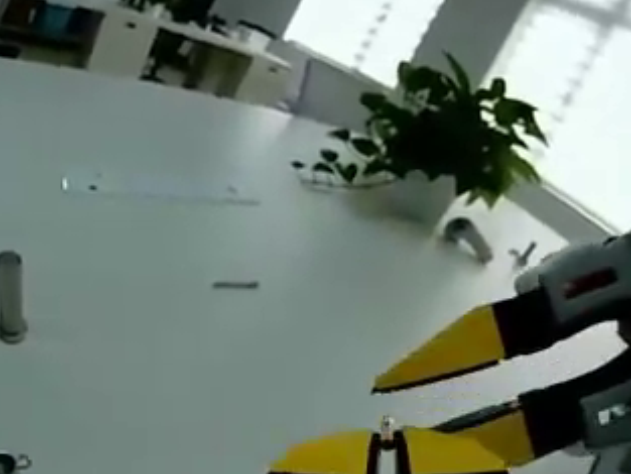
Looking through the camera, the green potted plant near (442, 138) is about 84.9 centimeters away.
